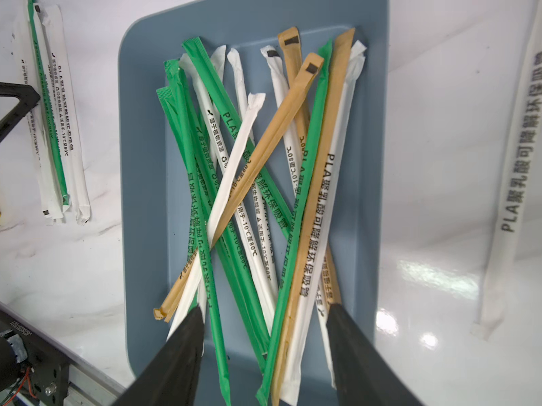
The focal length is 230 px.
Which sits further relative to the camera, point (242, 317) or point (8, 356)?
point (8, 356)

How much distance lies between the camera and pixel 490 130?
0.442ft

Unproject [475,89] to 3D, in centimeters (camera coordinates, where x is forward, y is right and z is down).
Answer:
(13.5, 12.0, -6.2)

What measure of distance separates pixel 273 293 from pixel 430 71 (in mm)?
169

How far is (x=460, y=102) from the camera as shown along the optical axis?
0.454 feet

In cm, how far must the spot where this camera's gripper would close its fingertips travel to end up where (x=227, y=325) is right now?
11.9

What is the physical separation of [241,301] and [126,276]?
0.315 feet

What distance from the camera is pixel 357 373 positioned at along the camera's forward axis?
0.073 m

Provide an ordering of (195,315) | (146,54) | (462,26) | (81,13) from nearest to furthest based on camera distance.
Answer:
(195,315)
(462,26)
(146,54)
(81,13)

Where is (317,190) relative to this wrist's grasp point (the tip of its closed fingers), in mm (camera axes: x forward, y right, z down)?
(51, 32, -56)

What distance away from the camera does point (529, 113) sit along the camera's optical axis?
129 millimetres

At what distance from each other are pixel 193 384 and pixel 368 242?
115mm

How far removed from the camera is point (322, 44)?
0.513 ft

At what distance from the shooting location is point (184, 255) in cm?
20.8

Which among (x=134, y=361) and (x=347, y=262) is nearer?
(x=347, y=262)

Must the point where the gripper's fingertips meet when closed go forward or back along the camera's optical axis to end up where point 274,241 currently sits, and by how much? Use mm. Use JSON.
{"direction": "forward", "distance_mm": 78}

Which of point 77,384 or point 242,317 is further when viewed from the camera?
point 77,384

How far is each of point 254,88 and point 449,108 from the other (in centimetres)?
13.1

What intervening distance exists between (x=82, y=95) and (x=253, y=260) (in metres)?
0.258

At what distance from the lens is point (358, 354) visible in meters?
0.072

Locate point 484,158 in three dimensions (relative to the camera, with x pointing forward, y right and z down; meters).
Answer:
(0.136, 0.125, -0.024)

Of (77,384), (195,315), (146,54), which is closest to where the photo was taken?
(195,315)

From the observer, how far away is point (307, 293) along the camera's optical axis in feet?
0.504

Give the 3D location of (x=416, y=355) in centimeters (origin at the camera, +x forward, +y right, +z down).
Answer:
(15.5, 9.6, 9.4)

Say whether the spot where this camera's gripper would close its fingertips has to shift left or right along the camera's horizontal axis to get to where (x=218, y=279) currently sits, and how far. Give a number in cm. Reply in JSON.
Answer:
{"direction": "left", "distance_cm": 4.4}

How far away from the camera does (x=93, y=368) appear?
0.882 feet

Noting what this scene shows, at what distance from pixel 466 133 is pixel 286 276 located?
137 mm
